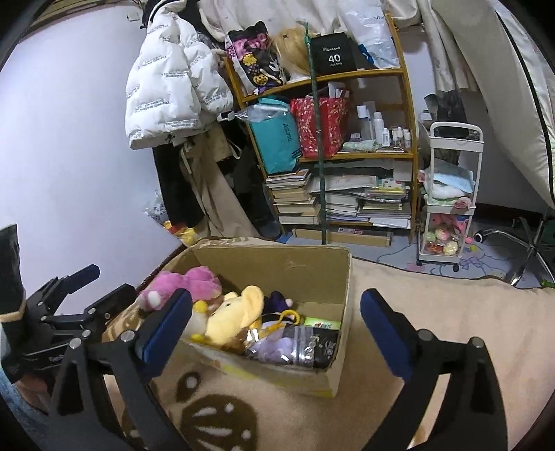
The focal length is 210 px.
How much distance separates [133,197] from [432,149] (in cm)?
136.0

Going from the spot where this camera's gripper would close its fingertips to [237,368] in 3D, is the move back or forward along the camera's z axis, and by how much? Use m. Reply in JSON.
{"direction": "forward", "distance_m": 0.053}

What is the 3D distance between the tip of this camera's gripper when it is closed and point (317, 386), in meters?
0.112

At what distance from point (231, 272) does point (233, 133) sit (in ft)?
2.979

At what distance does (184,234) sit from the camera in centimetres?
110.5

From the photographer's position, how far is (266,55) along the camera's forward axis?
67.1cm

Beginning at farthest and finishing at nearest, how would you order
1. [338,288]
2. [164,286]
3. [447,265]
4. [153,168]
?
[153,168]
[447,265]
[338,288]
[164,286]

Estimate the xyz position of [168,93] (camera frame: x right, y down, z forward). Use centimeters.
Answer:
(-37.8, -47.8, 56.7)

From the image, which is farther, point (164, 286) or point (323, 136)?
point (323, 136)

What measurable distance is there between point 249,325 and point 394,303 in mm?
206

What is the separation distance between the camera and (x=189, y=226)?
104.9 cm

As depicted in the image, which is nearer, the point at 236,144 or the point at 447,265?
the point at 447,265

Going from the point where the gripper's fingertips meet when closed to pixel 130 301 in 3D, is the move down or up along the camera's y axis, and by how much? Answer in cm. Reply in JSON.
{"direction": "down", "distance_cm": 2.4}

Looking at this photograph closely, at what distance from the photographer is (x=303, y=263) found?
0.263 metres

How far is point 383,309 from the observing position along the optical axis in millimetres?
84

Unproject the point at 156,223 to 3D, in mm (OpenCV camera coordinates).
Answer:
(-713, -40, 1127)

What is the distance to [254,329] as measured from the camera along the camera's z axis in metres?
0.225

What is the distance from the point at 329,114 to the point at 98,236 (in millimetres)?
1247

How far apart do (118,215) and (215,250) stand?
1.001m

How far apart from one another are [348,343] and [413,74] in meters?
1.065

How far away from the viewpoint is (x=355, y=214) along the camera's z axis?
0.927m

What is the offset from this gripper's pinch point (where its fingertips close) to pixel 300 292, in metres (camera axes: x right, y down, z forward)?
(0.033, 0.053, 0.166)

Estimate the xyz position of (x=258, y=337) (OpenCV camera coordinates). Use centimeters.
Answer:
(-2.0, 12.0, 21.8)

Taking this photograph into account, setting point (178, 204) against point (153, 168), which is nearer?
point (178, 204)

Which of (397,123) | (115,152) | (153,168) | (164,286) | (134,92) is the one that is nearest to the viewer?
(164,286)

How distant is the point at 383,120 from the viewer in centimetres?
72.2

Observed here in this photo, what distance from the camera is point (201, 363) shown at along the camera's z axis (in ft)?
0.833
